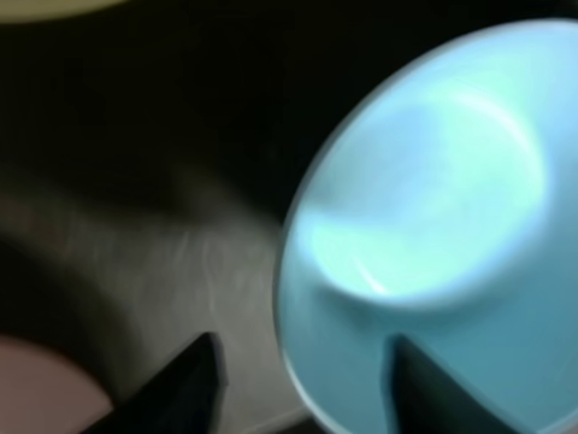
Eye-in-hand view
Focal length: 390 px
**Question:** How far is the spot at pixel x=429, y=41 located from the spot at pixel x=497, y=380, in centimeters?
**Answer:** About 11.3 centimeters apart.

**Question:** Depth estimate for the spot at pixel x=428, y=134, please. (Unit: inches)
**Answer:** About 4.8 inches.

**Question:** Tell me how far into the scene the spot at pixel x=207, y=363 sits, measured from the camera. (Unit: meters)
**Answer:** It's about 0.083 meters away.

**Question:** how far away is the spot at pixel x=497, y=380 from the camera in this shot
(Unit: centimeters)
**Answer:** Depth: 12.8 centimeters.

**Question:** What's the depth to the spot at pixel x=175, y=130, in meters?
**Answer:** Somewhere near 0.119 meters.

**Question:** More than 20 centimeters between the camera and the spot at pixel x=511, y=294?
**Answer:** No.

